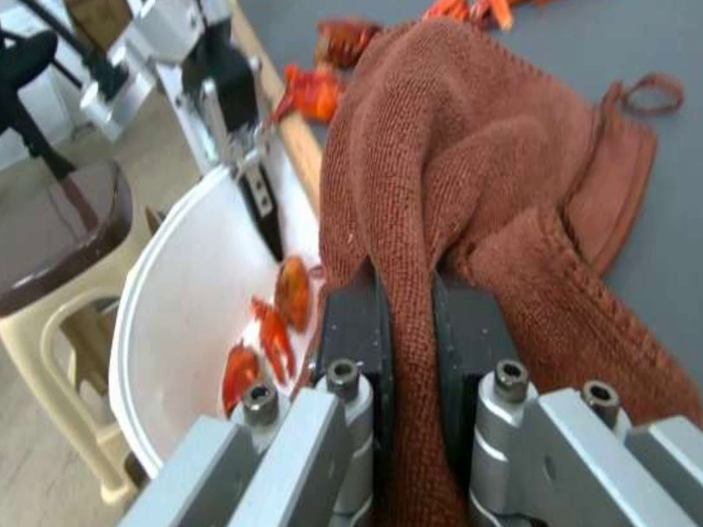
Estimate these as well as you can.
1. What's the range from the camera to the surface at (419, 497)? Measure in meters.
approx. 0.096 m
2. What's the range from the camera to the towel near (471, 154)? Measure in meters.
approx. 0.136 m
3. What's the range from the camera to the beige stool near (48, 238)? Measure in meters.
approx. 0.856 m
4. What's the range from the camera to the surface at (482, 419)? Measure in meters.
approx. 0.085 m
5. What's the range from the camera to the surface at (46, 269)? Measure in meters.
approx. 0.793 m
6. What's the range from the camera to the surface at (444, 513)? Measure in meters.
approx. 0.096 m
